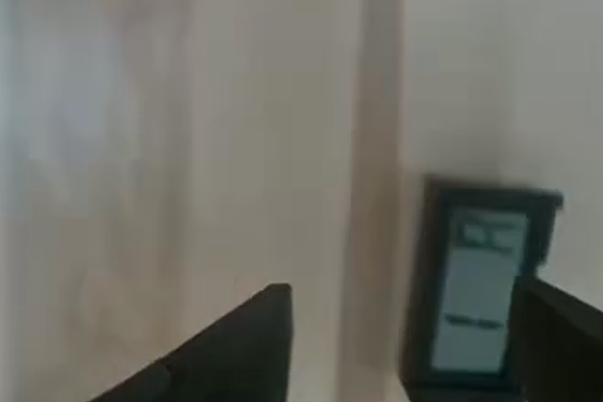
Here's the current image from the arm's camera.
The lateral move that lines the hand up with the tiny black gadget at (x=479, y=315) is 0.024 m to the right.
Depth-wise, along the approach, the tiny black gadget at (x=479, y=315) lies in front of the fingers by 0.045 m.
